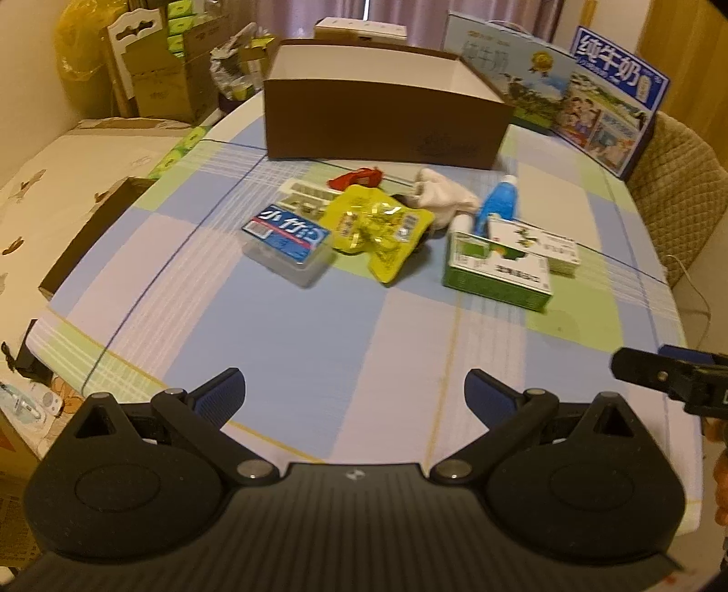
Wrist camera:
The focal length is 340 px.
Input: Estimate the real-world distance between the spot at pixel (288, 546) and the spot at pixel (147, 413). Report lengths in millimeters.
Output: Somewhere around 65 mm.
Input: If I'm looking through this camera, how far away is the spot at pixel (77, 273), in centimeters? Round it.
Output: About 29 cm from the camera.
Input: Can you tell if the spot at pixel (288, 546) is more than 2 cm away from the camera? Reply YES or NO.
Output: YES.
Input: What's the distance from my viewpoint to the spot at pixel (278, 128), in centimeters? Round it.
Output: About 40 cm from the camera.
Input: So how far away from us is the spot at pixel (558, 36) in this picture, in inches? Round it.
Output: 36 in, roughly.
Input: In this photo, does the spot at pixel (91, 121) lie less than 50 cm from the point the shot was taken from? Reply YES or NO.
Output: NO.
